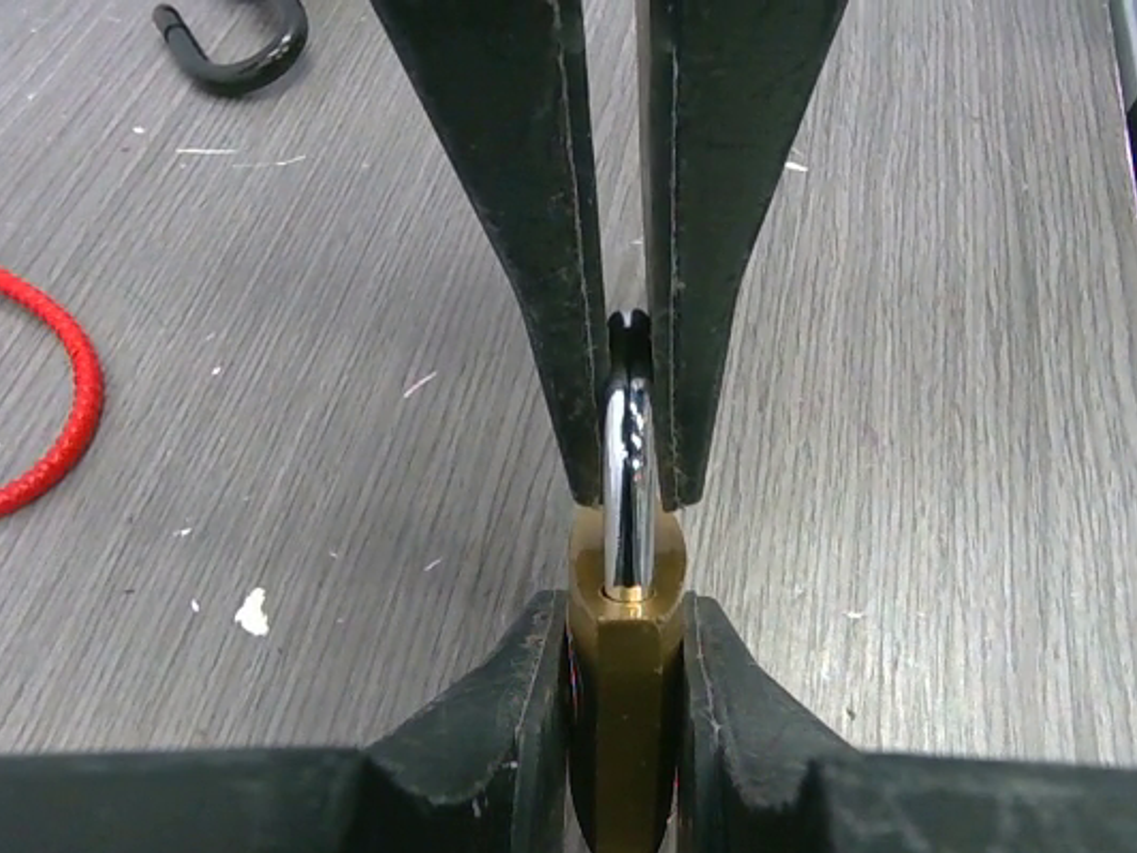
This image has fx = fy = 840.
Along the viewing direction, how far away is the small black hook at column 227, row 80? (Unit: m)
Around 0.249 m.

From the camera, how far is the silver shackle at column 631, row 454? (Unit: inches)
Around 4.2 in.

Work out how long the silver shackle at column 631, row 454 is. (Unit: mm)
Around 30 mm.

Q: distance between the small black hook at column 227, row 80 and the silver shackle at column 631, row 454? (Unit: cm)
Around 22.3 cm.

